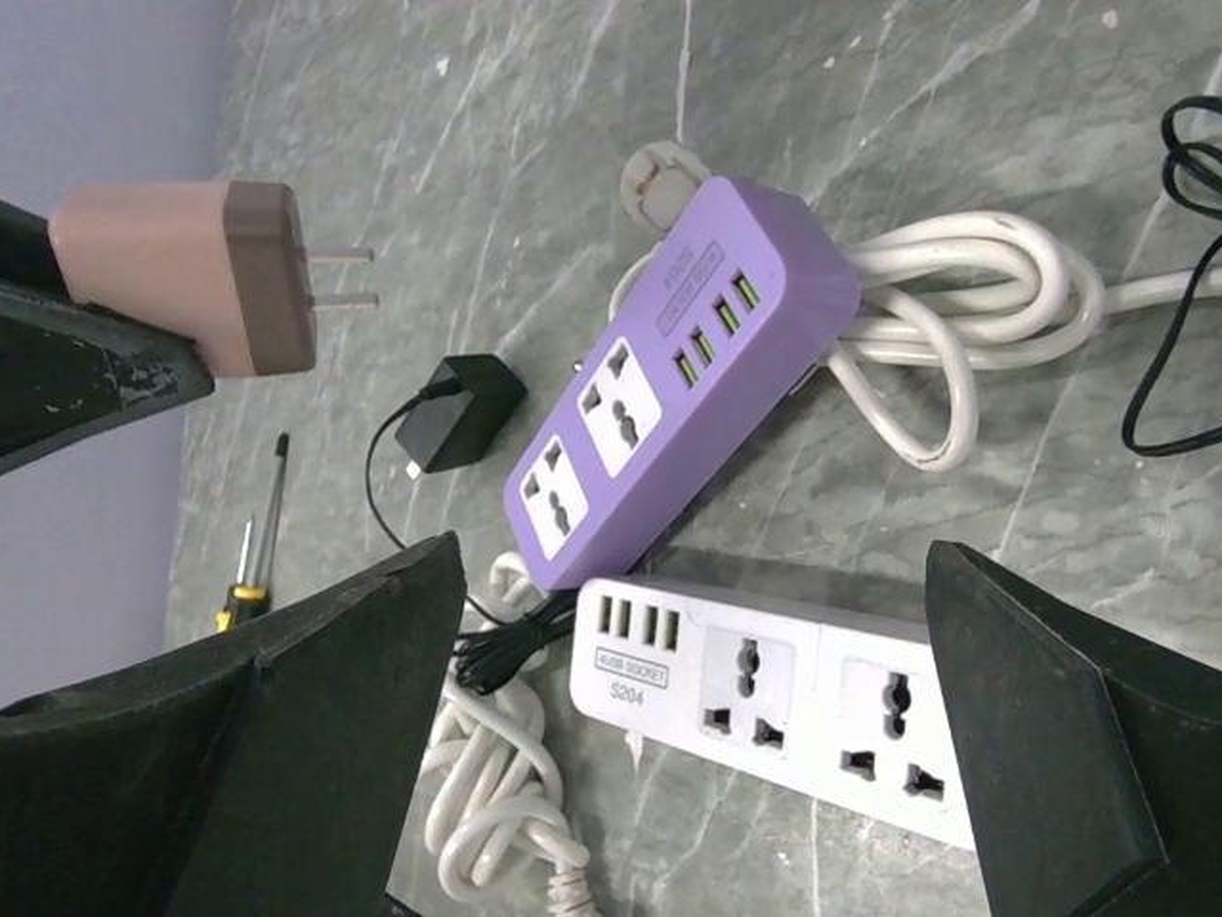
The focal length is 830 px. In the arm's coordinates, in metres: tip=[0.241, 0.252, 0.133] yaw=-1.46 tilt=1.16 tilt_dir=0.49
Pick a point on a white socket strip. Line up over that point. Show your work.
White socket strip: pixel (800, 698)
Going straight down, the gripper lands at: (977, 566)
Offset right in the image: about -0.041 m
Offset up in the image: about -0.038 m
Image right, in the arm's axes = (cos(yaw), sin(yaw)) = (cos(-1.46), sin(-1.46)) = (0.111, -0.994)
Image up, in the arm's axes = (-sin(yaw), cos(yaw)) = (0.994, 0.111)
Move = offset right * image right + offset up * image up = -0.041 * (0.111, -0.994) + (-0.038) * (0.994, 0.111) = (-0.042, 0.037) m
New position = tip + move = (0.241, 0.252) + (-0.042, 0.037) = (0.199, 0.289) m
Distance to move = sqrt((-0.042)^2 + 0.037^2) = 0.056 m
Lined up to begin with (within 0.02 m)? 0.056 >= 0.02, so no
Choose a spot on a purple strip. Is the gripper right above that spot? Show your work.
Purple strip: pixel (667, 383)
Going straight down, the gripper lands at: (977, 566)
Offset right in the image: about -0.068 m
Offset up in the image: about 0.054 m
Image right, in the arm's axes = (cos(yaw), sin(yaw)) = (cos(-1.46), sin(-1.46)) = (0.111, -0.994)
Image up, in the arm's axes = (-sin(yaw), cos(yaw)) = (0.994, 0.111)
Move = offset right * image right + offset up * image up = -0.068 * (0.111, -0.994) + 0.054 * (0.994, 0.111) = (0.046, 0.074) m
New position = tip + move = (0.241, 0.252) + (0.046, 0.074) = (0.287, 0.326) m
Distance to move = sqrt(0.046^2 + 0.074^2) = 0.087 m
Lined up (within 0.02 m)? 0.087 >= 0.02, so no
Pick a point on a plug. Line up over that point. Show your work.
Plug: pixel (191, 277)
Going straight down, the gripper lands at: (977, 566)
Offset right in the image: about -0.098 m
Offset up in the image: about 0.060 m
Image right, in the arm's axes = (cos(yaw), sin(yaw)) = (cos(-1.46), sin(-1.46)) = (0.111, -0.994)
Image up, in the arm's axes = (-sin(yaw), cos(yaw)) = (0.994, 0.111)
Move = offset right * image right + offset up * image up = -0.098 * (0.111, -0.994) + 0.060 * (0.994, 0.111) = (0.049, 0.104) m
New position = tip + move = (0.241, 0.252) + (0.049, 0.104) = (0.290, 0.356) m
Distance to move = sqrt(0.049^2 + 0.104^2) = 0.115 m
Lined up to begin with (within 0.02 m)? 0.115 >= 0.02, so no
